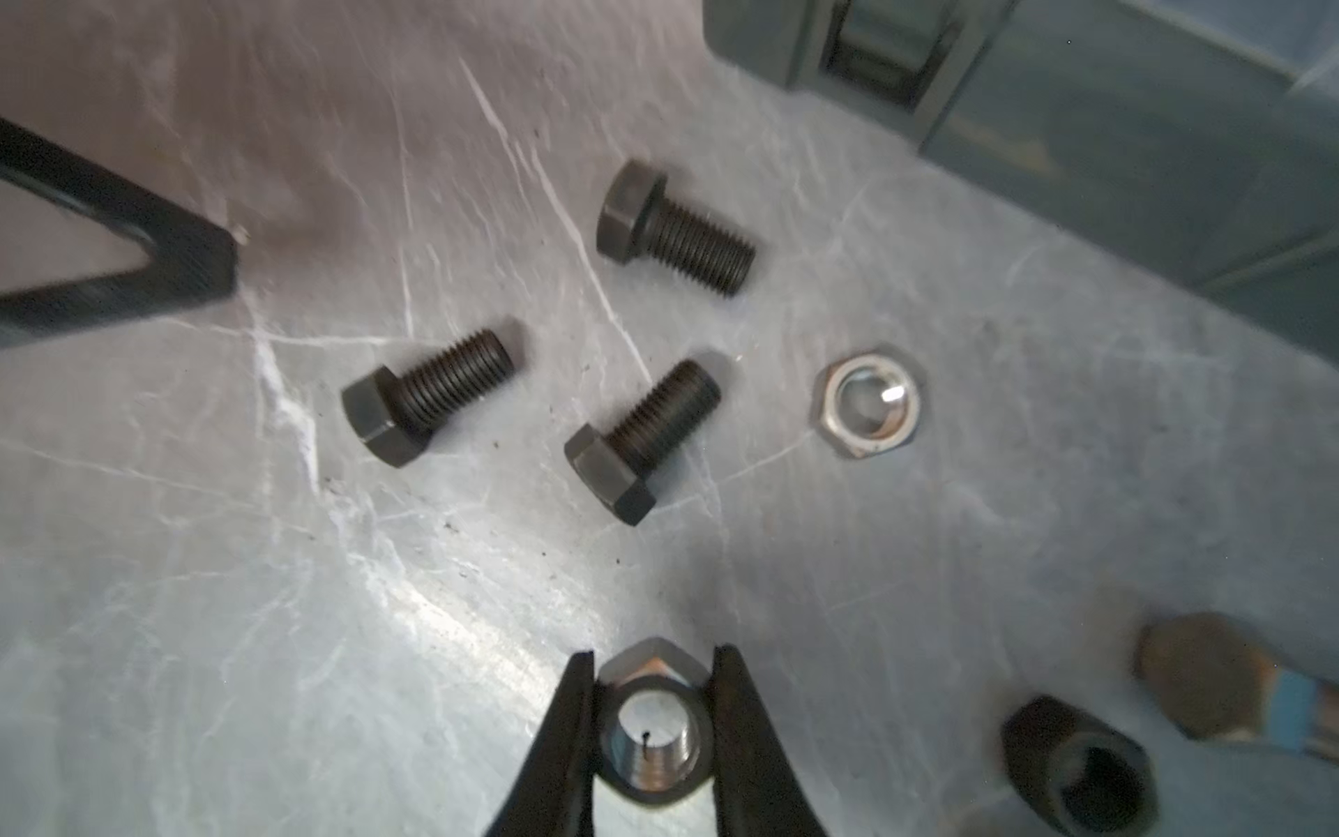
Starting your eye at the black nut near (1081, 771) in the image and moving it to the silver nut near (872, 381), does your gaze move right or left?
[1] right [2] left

2

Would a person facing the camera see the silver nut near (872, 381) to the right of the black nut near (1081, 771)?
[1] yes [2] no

1

